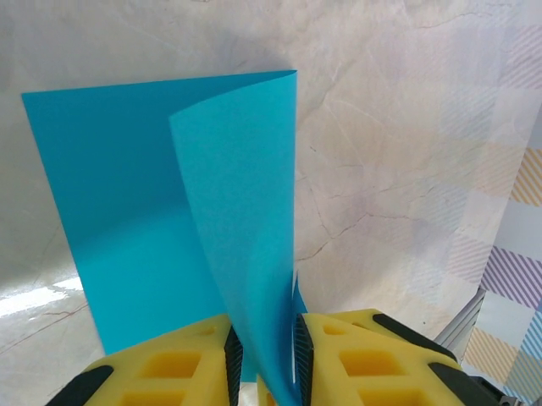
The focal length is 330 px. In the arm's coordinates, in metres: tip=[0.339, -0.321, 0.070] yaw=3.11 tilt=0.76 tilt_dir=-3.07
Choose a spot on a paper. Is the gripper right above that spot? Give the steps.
Paper: at (181, 236)
Where the gripper would land: (180, 262)
Error right in the picture: about 0.002 m
Error up in the picture: about 0.011 m
Picture right, in the arm's axes = (cos(yaw), sin(yaw)) = (cos(3.11), sin(3.11)) = (-1.000, 0.032)
Picture up, in the arm's axes = (-sin(yaw), cos(yaw)) = (-0.032, -1.000)
Move = error right * picture right + error up * picture up = 0.002 * (-1.000, 0.032) + 0.011 * (-0.032, -1.000) = (-0.002, -0.011) m
Target = tip + move = (0.339, -0.321) + (-0.002, -0.011) = (0.337, -0.332) m
Distance to move = sqrt((-0.002)^2 + (-0.011)^2) = 0.011 m
Lined up (within 0.02 m)? 0.011 < 0.02, so yes
